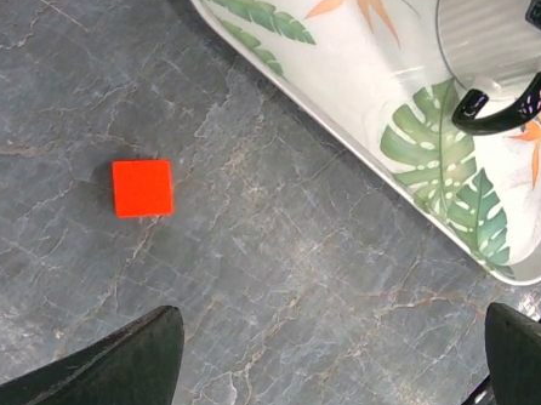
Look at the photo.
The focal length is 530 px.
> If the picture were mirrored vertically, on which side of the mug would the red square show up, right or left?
left
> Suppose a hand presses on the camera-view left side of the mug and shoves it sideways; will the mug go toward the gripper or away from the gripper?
away from the gripper
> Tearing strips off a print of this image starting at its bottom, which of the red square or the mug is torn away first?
the red square
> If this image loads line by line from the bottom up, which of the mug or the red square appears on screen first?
the red square
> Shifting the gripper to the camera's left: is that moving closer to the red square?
yes
